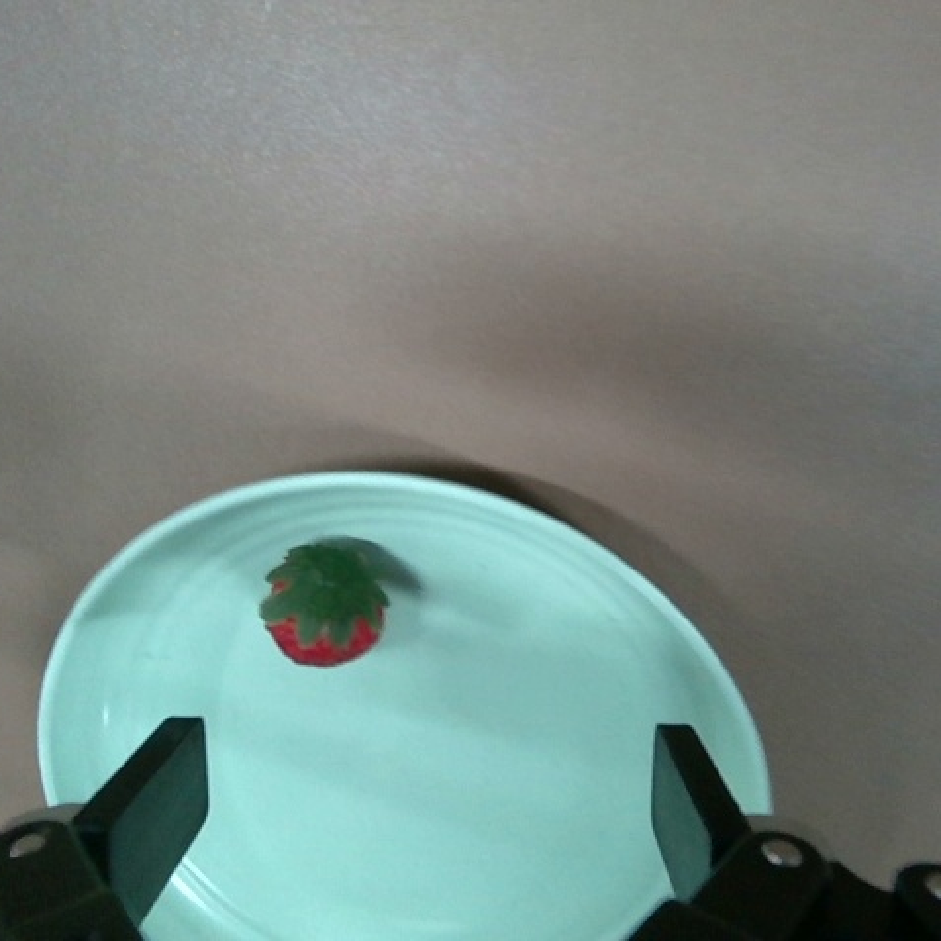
Lining up with the plate at <671, 626> — what's the left/right and up/down move for the gripper?
[a] right: 0.055m / up: 0.027m
[b] left: 0.055m / up: 0.027m
[c] right: 0.055m / down: 0.027m
[d] left: 0.055m / down: 0.027m
[a] right: 0.055m / up: 0.027m
How far forward, along the gripper's axis, is the plate at <671, 626> from the tips of the jaws?
[a] 0.015m
[b] 0.027m
[a] 0.015m
